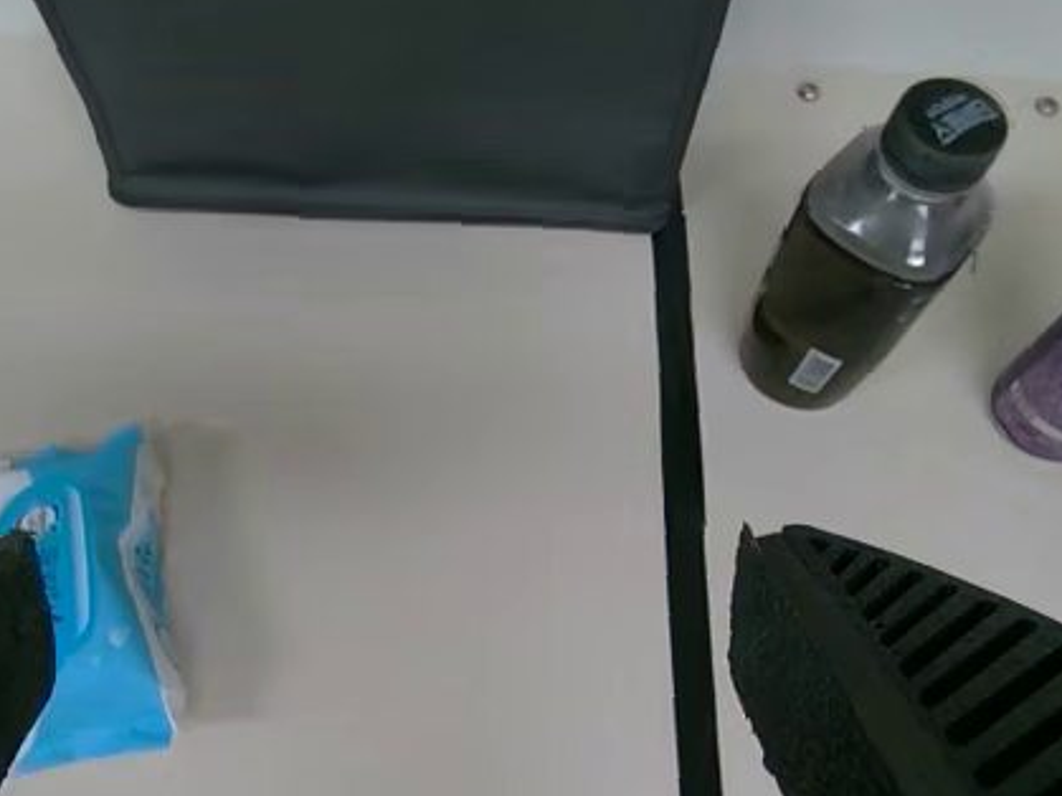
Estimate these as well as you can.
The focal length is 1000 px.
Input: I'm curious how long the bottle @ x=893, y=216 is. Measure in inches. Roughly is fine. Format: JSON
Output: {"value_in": 6}
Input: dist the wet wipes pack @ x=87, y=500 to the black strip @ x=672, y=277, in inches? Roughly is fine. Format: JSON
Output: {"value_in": 12}
